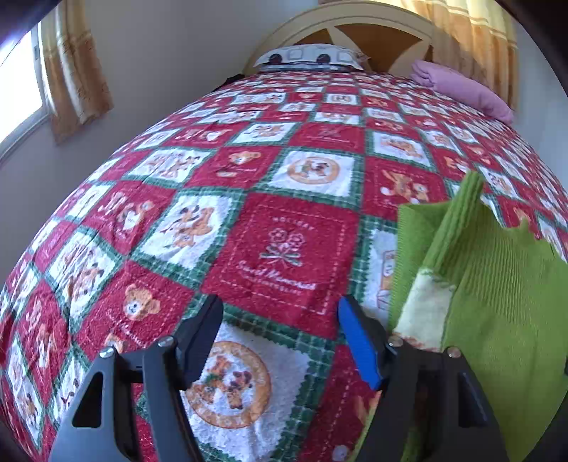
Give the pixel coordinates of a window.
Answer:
(17, 89)

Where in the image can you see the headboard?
(355, 32)

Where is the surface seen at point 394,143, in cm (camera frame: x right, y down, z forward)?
(15.1, -12.7, 23.0)

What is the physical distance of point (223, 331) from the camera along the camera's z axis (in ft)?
0.379

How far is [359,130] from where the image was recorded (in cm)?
25.9

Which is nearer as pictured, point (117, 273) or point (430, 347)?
point (430, 347)

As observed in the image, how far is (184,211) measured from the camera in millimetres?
191

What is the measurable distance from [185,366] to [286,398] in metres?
0.056

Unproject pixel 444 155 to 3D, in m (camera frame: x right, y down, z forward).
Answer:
(0.232, -0.121, 0.218)

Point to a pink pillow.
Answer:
(461,89)

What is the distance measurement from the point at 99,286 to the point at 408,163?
335 millimetres

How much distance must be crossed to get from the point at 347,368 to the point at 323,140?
0.239 metres

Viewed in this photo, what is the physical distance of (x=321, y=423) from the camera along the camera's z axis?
0.077 m

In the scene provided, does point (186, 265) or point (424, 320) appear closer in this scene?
point (424, 320)

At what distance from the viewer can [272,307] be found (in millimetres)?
123

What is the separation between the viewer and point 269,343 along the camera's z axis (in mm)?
109

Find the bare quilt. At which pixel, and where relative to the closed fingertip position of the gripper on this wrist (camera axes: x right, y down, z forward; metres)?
[248, 213], offset (-0.023, -0.058, 0.044)

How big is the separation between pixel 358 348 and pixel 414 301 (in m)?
0.040

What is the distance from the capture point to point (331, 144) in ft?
0.759

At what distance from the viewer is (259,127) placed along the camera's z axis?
0.302m

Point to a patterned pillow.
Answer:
[309,57]

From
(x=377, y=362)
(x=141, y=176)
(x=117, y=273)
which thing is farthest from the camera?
(x=141, y=176)
